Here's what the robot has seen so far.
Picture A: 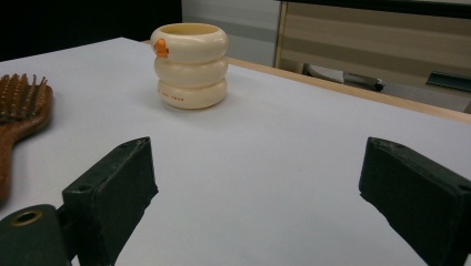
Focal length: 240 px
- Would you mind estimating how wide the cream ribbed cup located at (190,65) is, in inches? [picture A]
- Around 3.8 inches, I'd say.
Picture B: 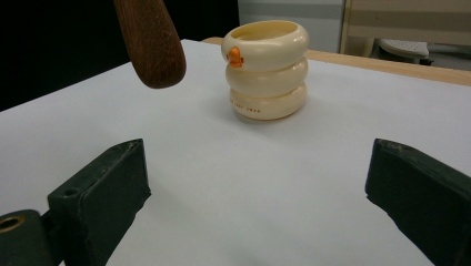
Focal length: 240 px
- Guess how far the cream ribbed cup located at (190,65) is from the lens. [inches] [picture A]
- 11.9 inches, roughly.
